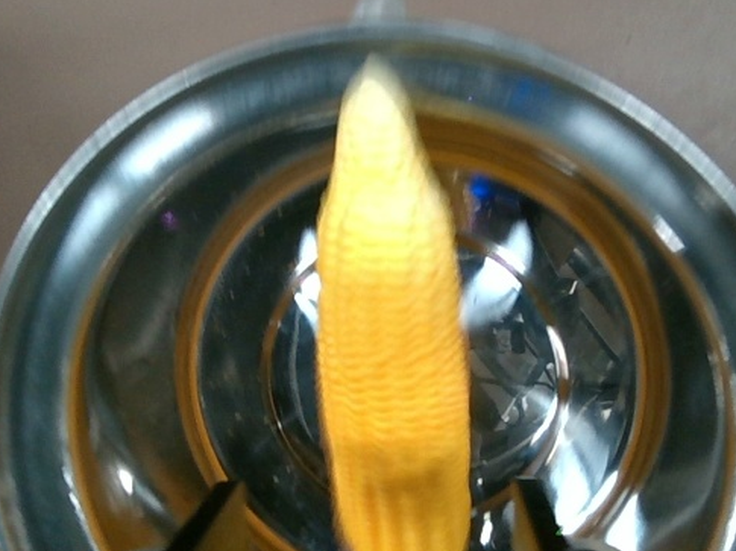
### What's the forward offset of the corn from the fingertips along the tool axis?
0.7 cm.

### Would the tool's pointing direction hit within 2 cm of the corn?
Nope.

